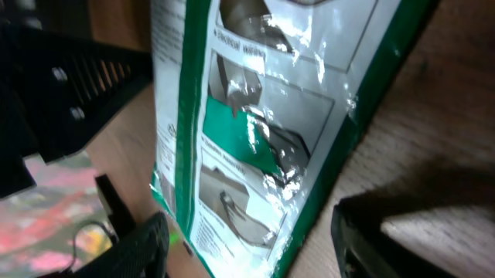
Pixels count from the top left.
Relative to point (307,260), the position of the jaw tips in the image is higher.
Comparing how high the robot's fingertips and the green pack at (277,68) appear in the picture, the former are lower.
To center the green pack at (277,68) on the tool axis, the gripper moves 1.0cm right and 5.8cm up.
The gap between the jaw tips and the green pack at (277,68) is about 6.0cm.
